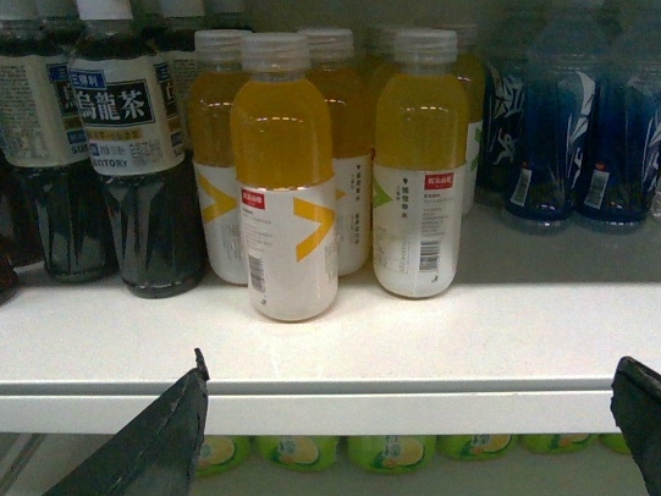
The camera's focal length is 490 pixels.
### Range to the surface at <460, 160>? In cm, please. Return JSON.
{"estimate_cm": 34.0}

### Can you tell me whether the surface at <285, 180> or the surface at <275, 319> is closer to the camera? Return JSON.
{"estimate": "surface at <285, 180>"}

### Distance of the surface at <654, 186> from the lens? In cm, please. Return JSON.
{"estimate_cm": 46.2}

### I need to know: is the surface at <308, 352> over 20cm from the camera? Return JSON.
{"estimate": true}

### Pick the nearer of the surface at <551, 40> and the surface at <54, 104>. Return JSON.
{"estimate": "surface at <54, 104>"}

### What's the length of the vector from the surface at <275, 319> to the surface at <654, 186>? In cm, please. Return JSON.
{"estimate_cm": 39.1}

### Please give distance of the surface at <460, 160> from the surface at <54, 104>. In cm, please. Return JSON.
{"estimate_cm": 28.5}

